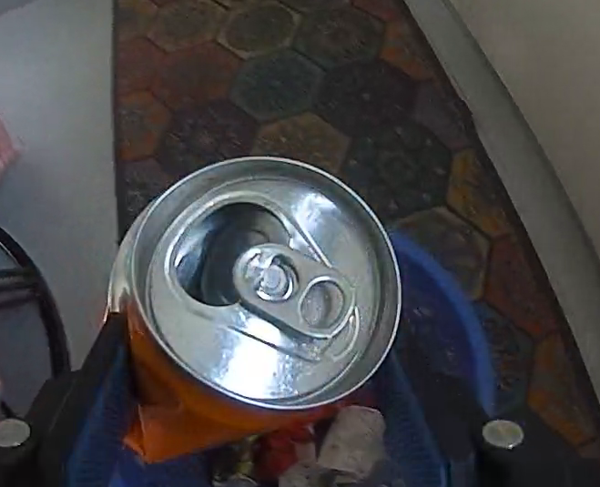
[request] What's the depth of the crushed orange can at <256, 303> in this frame (inches)?
[reply] 4.0 inches from the camera.
[request] What's the depth of point <12, 472> in this frame (inches)?
[reply] 2.7 inches from the camera.
[request] What's the depth of point <45, 238> in this frame (inches)?
[reply] 27.2 inches from the camera.
[request] What's the depth of point <150, 370> in this frame (inches)?
[reply] 4.1 inches from the camera.
